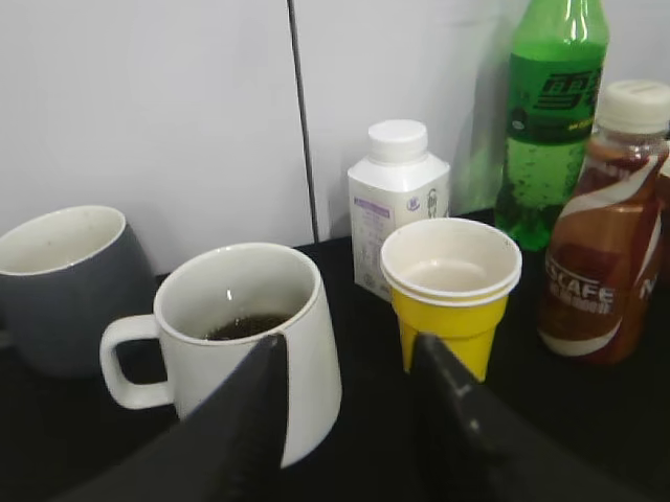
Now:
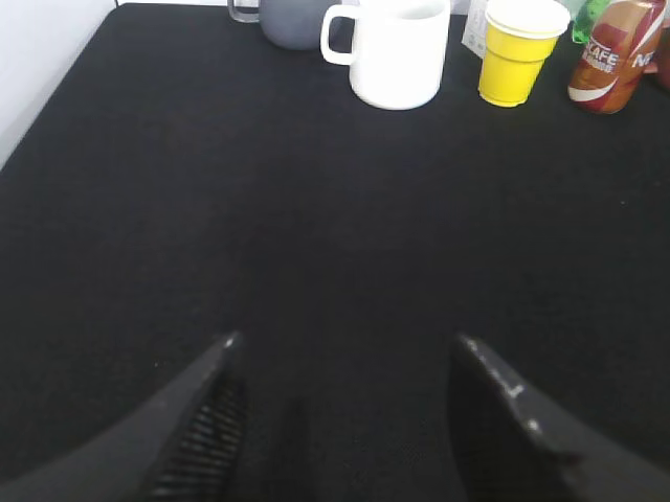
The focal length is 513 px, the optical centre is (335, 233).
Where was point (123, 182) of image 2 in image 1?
out of view
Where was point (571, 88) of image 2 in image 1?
[547, 336]
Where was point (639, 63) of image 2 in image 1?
[647, 289]
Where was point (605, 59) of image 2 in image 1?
[594, 295]
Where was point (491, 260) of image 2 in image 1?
out of view
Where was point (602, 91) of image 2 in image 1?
[603, 340]
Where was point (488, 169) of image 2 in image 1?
out of view
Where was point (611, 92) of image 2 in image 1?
[618, 337]
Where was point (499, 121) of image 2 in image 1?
hidden
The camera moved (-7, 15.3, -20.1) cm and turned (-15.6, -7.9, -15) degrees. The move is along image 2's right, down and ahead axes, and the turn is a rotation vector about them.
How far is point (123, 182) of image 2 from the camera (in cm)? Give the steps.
Match in image 1: out of view, so can't triangulate
Depth by eye ≈ 40.2 cm
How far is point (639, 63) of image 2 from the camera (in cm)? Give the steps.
Match in image 1: (647, 289)
Lens distortion: small
Corrected for the turn = (647, 289) rotated by (15.6, 7.9, 15) degrees = (737, 244)
Disparity in y = 244 - 63 = 181 px
Pixels from centre = 244 - 233 = 11 px
Depth = (focal length · move down - pixels from centre · move ahead) / disparity = (513 · 15.3 - 11 · (-20.1)) / 181 = (7848.9 - (-221.1)) / 181 = 8070 / 181 = 44.6 cm
